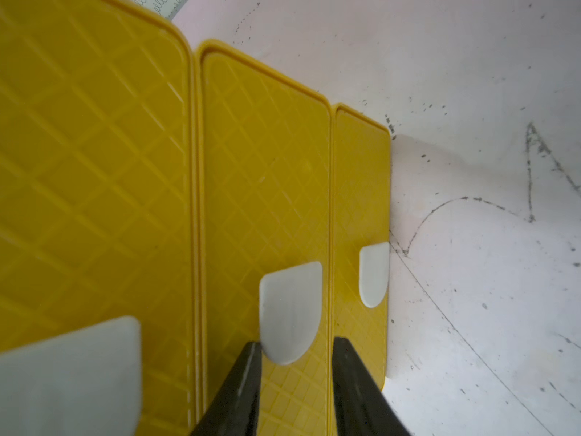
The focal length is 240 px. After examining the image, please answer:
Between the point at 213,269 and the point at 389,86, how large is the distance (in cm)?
18.0

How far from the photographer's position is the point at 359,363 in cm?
7.9

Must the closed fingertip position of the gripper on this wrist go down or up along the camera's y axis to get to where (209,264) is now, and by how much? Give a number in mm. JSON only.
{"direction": "up", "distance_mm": 34}

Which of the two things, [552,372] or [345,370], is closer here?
[345,370]

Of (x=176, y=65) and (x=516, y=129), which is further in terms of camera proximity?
(x=516, y=129)

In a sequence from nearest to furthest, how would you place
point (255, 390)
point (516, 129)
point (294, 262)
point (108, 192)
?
point (108, 192), point (255, 390), point (294, 262), point (516, 129)

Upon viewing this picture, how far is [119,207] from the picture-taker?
6.4 cm

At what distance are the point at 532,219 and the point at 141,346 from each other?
0.614 feet

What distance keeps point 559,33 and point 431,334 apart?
0.18 meters

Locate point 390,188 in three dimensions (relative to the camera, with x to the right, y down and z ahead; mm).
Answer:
(76, -21, 184)

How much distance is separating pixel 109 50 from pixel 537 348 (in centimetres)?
22.2

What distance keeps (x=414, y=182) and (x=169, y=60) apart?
163 millimetres

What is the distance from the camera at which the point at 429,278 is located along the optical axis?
0.558ft

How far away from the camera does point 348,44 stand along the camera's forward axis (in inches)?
8.11

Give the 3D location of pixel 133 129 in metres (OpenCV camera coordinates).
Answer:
(-0.042, -0.022, 0.066)

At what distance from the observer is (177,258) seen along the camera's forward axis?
0.08 meters

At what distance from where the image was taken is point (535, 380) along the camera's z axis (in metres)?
0.13

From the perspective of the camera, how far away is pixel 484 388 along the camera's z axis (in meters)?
0.15

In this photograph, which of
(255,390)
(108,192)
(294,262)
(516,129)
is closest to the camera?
(108,192)

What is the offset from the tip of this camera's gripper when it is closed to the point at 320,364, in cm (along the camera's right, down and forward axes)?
(1.4, 2.3, 3.3)

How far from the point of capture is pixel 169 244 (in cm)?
7.4

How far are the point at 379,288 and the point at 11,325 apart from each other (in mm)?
163

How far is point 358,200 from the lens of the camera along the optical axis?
151 millimetres

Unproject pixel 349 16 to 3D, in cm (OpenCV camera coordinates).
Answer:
(5.0, -16.0, 20.4)

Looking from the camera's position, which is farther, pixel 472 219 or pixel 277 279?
pixel 472 219

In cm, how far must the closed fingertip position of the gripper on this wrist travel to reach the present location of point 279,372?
1.9

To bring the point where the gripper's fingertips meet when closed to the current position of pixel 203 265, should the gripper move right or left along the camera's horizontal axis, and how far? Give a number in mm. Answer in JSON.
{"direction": "left", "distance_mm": 30}
